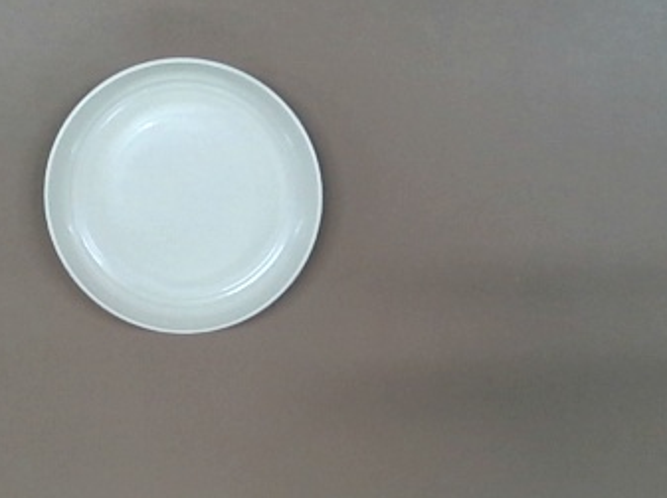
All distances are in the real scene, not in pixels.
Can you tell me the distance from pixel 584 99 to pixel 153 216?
0.329m

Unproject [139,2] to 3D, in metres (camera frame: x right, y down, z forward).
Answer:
(-0.138, -0.175, 0.536)

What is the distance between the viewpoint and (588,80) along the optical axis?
0.590 m

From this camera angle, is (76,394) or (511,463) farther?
(511,463)

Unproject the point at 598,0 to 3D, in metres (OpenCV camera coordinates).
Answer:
(0.187, -0.177, 0.580)

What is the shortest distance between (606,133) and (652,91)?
1.70 inches

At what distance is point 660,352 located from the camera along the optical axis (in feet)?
2.102

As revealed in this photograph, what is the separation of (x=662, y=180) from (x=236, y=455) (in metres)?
0.391

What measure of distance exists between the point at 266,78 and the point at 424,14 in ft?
0.397

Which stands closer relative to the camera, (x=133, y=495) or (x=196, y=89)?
(x=196, y=89)

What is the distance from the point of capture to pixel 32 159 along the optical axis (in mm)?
546

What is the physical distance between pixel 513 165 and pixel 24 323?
391 mm

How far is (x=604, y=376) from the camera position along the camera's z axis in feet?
2.095

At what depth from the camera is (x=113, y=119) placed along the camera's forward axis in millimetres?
540

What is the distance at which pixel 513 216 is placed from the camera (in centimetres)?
60.3

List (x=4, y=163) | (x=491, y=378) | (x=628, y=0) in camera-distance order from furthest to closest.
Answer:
(x=491, y=378)
(x=628, y=0)
(x=4, y=163)

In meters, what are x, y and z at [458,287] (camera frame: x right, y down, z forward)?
(0.094, 0.030, 0.608)

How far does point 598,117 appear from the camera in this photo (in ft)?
1.957

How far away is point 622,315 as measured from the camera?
0.630m

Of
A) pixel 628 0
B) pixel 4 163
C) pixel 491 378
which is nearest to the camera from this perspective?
pixel 4 163

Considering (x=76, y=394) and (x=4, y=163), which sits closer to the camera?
(x=4, y=163)

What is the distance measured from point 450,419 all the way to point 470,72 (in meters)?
0.271

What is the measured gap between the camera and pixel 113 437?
59.4 cm
